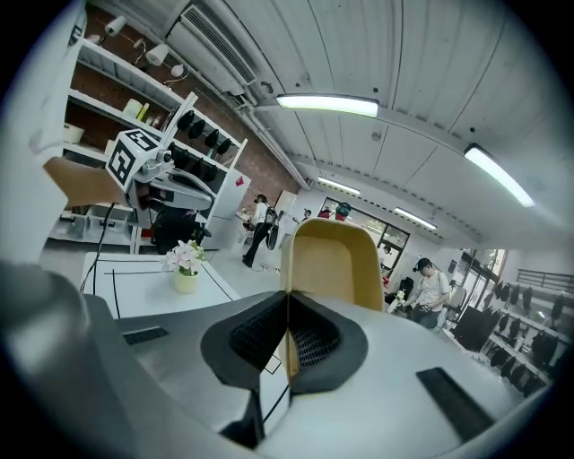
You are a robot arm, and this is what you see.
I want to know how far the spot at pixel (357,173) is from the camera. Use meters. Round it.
3.11 m.
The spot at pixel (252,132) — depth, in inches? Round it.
105 in.
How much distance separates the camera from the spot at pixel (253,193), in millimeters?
3691 mm.
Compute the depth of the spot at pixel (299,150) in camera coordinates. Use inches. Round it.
136 in.
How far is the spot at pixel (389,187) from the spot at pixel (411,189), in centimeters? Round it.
52 cm.
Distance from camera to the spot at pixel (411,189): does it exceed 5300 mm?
No.
